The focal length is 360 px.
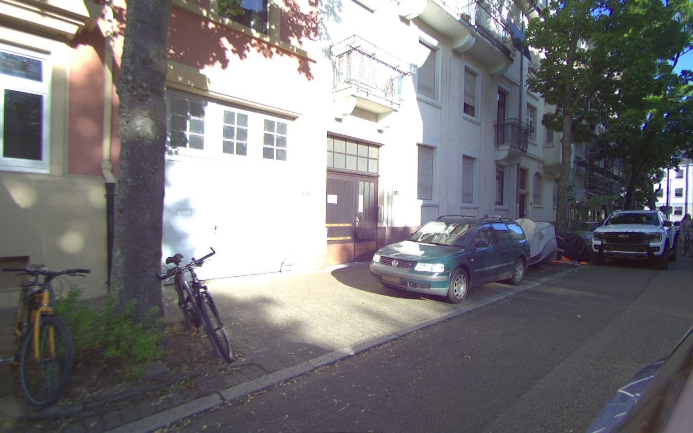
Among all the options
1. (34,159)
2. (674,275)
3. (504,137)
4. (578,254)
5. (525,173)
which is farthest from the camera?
(525,173)

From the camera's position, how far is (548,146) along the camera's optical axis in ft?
66.1

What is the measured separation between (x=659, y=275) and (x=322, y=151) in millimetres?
9354

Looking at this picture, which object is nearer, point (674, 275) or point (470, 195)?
point (674, 275)

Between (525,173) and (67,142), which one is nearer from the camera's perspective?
(67,142)

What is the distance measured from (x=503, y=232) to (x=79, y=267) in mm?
7866

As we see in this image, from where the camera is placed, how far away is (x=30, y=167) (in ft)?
17.2

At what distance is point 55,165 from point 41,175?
24 centimetres

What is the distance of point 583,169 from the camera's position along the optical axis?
26351 mm

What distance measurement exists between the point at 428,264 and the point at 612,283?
5.20 metres

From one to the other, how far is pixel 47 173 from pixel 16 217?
704mm

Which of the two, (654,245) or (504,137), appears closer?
(654,245)

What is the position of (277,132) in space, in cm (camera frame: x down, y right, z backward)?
(-181, -151, -840)

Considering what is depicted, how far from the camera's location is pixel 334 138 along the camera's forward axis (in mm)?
9528

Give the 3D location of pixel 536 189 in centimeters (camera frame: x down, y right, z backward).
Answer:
(-124, 1090, -2004)

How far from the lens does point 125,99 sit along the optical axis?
11.2 ft

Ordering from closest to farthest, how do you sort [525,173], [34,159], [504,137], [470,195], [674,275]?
[34,159], [674,275], [470,195], [504,137], [525,173]

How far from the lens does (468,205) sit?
1409 centimetres

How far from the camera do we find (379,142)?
10690 millimetres

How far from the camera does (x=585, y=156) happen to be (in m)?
26.4

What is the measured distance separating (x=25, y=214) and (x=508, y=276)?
8.82 m

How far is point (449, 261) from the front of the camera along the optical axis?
610 centimetres

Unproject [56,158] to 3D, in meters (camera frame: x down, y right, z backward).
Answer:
(-0.76, -4.22, -5.29)
